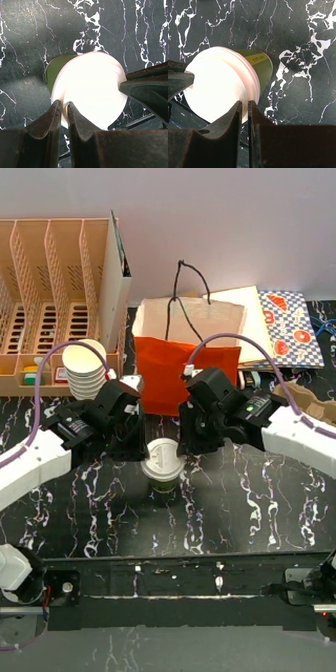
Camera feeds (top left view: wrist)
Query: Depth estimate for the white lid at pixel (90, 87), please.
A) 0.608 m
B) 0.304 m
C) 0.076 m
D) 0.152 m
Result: D
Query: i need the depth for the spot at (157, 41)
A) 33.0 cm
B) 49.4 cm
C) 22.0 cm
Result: A
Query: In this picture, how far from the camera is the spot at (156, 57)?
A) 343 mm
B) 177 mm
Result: A
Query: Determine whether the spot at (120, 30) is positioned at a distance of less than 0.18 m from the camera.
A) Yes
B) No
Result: B
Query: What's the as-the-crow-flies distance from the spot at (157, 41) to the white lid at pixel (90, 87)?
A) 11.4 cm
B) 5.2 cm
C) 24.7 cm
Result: C
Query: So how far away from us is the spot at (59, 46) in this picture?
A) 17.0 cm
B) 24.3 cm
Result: B
